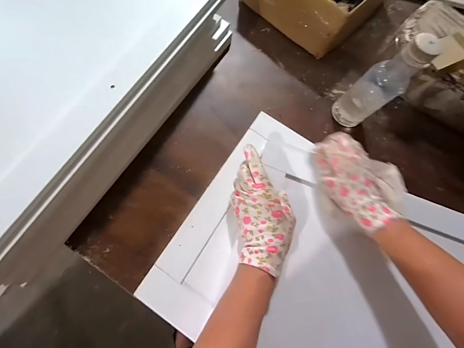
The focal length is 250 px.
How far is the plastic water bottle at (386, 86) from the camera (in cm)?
45.3
